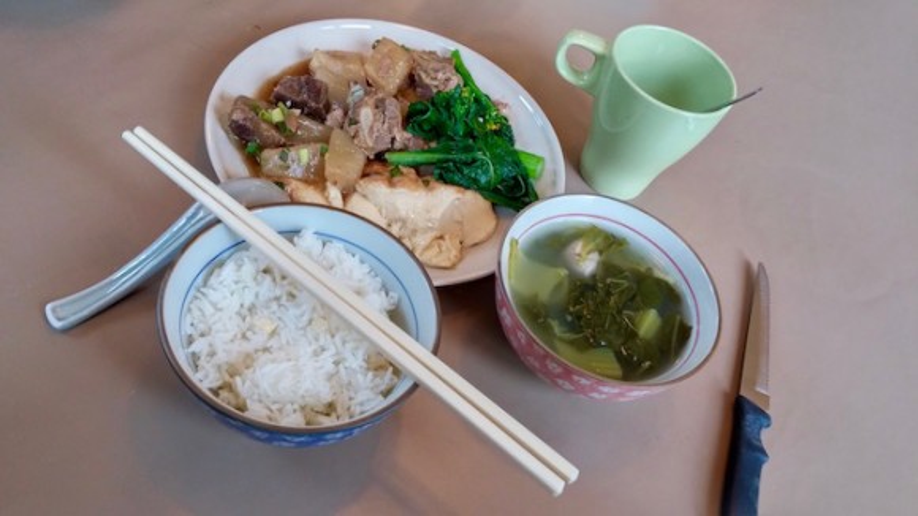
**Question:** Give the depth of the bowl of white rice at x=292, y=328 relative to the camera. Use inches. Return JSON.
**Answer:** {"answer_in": 15.9}

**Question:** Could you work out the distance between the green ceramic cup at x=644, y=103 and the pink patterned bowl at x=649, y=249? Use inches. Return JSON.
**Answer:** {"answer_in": 3.2}

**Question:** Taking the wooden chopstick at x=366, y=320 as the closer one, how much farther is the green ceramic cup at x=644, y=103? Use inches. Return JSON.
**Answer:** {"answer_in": 4.2}

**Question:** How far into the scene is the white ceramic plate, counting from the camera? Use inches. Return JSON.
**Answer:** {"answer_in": 22.4}

